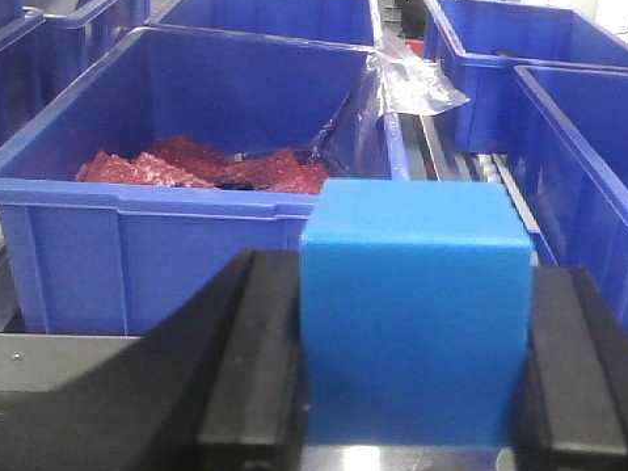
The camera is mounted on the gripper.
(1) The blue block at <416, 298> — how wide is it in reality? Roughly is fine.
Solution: 3 centimeters
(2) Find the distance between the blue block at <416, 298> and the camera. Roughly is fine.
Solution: 9 centimeters
